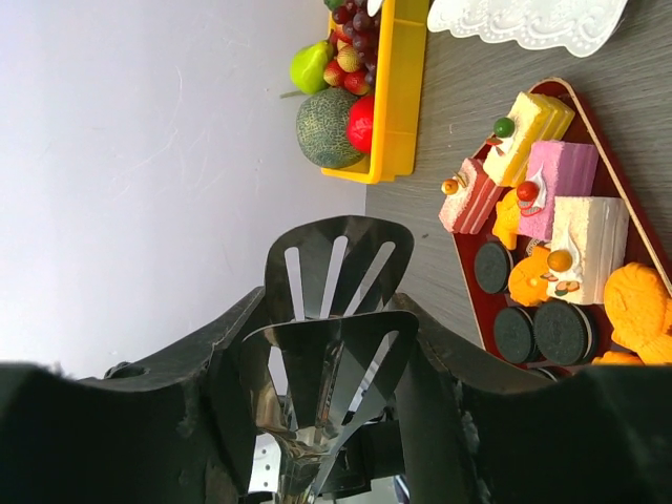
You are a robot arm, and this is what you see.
(1) Would turning the camera left swing it toward or away from the pink pastry at [561, 168]?
Solution: away from
(2) Would a line sliding down from the top of the photo reach the black round pastry at [494, 265] before the pink pastry at [561, 168]?
Solution: no
(3) If I pad the canvas so the black round pastry at [494, 265] ends up centred, which side needs the extra padding, right or left?
Solution: right
